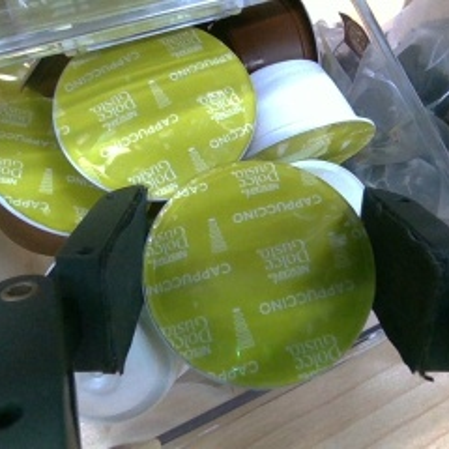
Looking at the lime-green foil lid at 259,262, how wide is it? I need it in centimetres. about 4.6 cm
